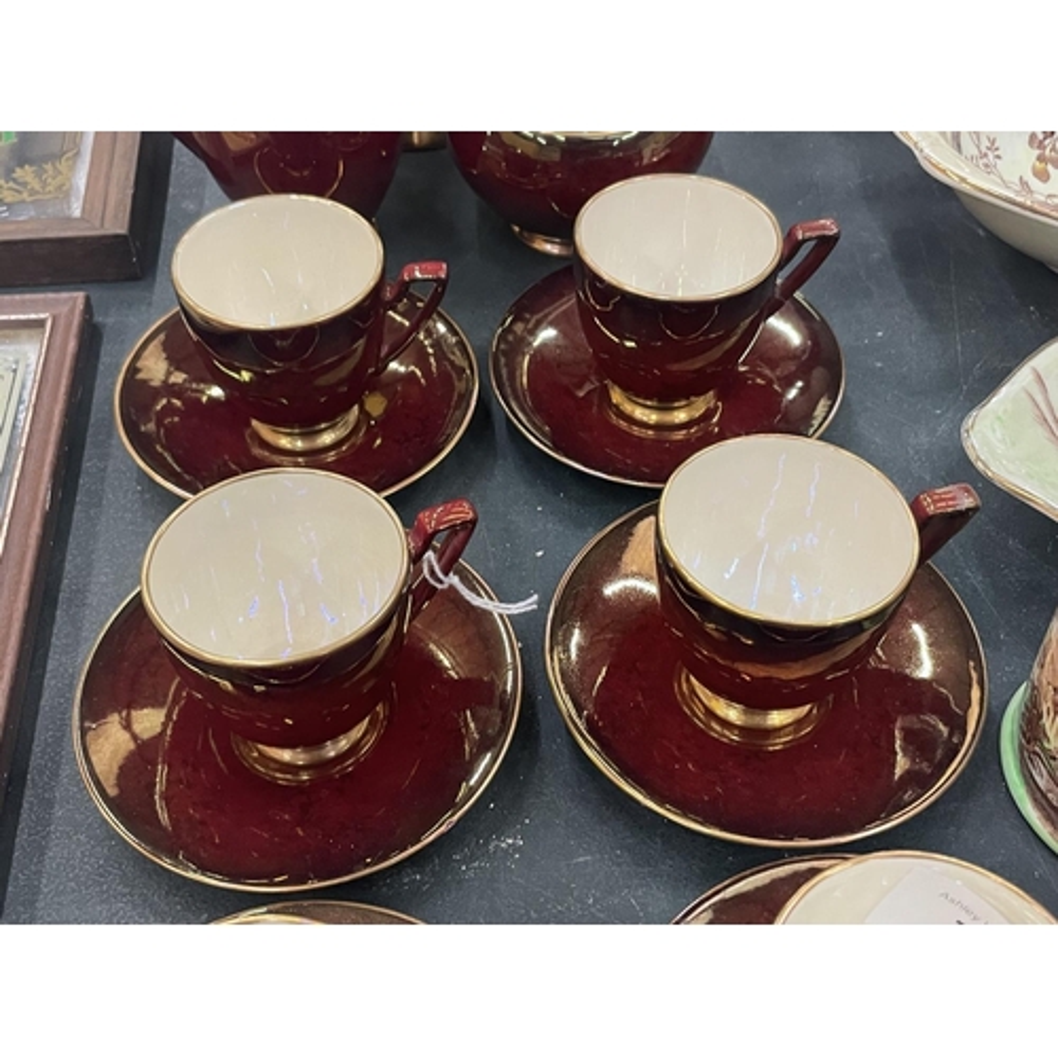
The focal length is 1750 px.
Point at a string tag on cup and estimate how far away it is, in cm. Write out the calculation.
Pixel: (468, 593)
Opposite edges: (424, 568), (527, 612)
Apparent size = √((527 − 424)² + (612 − 568)²) = 112 px
True size ≈ 2.9 cm
Distance from the camera = focal length × true size ÷ apparent size = 1750 × 2.9 ÷ 112 = 45.3 cm
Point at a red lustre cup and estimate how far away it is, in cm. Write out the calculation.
Pixel: (297, 610)
Opposite edges: (250, 767), (335, 475)
Apparent size = √((335 − 250)² + (767 − 475)²) = 304 px
True size ≈ 8.1 cm
Distance from the camera = focal length × true size ÷ apparent size = 1750 × 8.1 ÷ 304 = 46.6 cm
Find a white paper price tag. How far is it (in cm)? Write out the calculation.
Pixel: (932, 902)
Opposite edges: (881, 900), (1006, 919)
Apparent size = √((1006 − 881)² + (919 − 900)²) = 126 px
True size ≈ 2.9 cm
Distance from the camera = focal length × true size ÷ apparent size = 1750 × 2.9 ÷ 126 = 40.3 cm
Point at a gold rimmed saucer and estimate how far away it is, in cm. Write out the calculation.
Pixel: (320, 817)
Opposite edges: (87, 783), (515, 724)
Apparent size = √((515 − 87)² + (783 − 724)²) = 432 px
True size ≈ 11.2 cm
Distance from the camera = focal length × true size ÷ apparent size = 1750 × 11.2 ÷ 432 = 45.4 cm
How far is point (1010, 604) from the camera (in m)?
0.509
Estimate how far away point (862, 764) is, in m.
0.454
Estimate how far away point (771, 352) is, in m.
0.568
